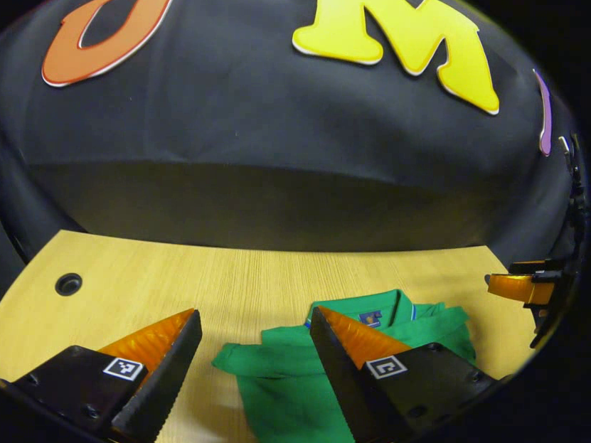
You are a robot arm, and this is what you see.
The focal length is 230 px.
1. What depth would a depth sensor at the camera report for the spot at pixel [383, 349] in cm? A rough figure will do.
approx. 9 cm
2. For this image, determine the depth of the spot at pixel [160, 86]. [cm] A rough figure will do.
approx. 18 cm
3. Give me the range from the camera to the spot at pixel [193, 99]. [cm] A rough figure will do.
approx. 19 cm
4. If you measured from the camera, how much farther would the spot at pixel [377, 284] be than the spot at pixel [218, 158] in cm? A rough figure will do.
approx. 9 cm
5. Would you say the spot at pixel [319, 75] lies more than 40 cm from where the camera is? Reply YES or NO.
NO
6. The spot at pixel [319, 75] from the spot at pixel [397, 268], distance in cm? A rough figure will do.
approx. 35 cm
